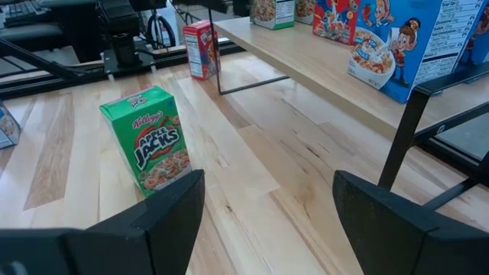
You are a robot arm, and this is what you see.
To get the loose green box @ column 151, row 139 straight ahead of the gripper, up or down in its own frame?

Move the gripper down.

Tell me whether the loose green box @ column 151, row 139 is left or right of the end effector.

Hmm, left.

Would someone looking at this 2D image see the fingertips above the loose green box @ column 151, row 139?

No.

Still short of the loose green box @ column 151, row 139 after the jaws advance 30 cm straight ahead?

no

